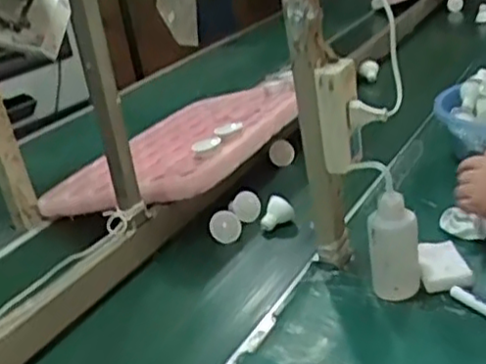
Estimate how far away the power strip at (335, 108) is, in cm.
84.9
